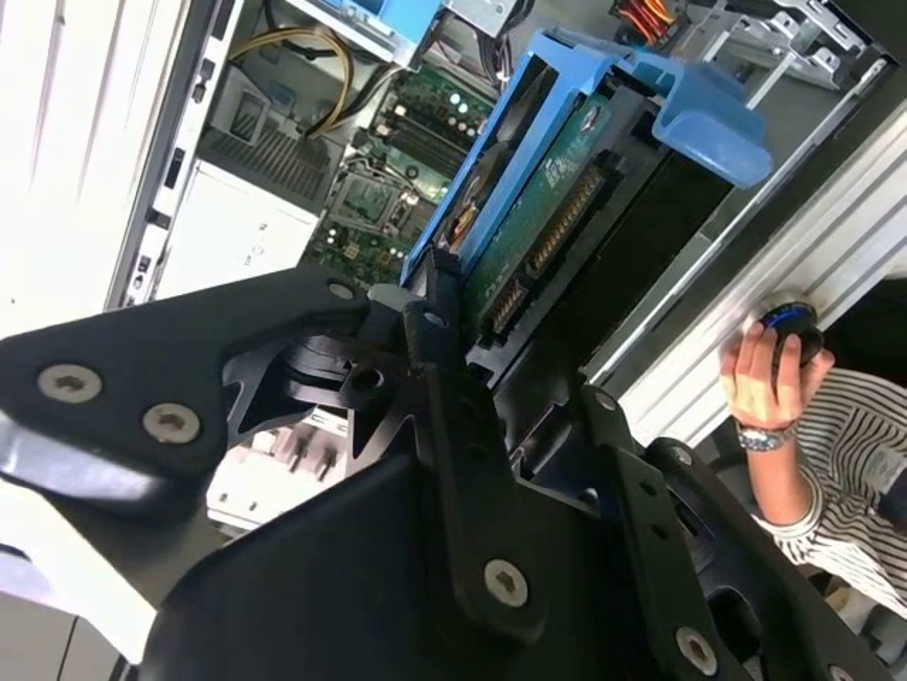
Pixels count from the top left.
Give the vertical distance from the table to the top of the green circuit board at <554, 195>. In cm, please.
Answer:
39.1
